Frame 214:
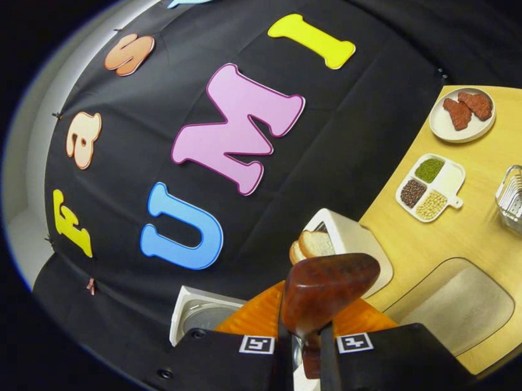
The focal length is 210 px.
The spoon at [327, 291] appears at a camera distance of 0.066 meters.
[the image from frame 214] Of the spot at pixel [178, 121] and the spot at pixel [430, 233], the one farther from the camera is the spot at pixel [178, 121].
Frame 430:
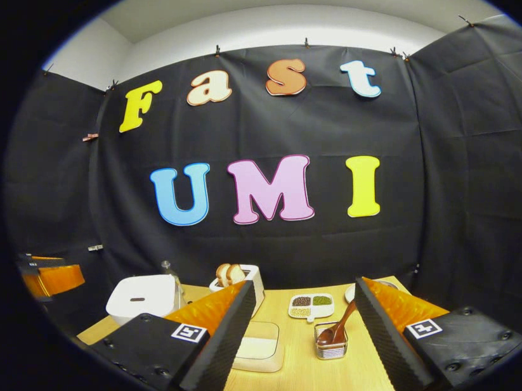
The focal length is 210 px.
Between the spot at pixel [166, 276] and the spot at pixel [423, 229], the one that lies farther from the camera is the spot at pixel [423, 229].
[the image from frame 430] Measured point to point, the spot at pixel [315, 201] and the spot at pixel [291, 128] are 0.391 meters apart.
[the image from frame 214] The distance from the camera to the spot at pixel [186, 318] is 0.369 meters.
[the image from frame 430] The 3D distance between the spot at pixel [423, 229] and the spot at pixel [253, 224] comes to 0.867 meters.
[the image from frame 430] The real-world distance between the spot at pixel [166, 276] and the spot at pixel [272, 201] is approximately 0.557 meters.
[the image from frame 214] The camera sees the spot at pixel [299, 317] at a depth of 0.075 meters.
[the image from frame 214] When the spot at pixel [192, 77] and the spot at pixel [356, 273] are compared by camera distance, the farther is the spot at pixel [192, 77].
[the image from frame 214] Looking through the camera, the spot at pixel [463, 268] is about 0.189 meters away.
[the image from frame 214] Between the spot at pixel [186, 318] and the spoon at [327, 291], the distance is 0.463 meters.
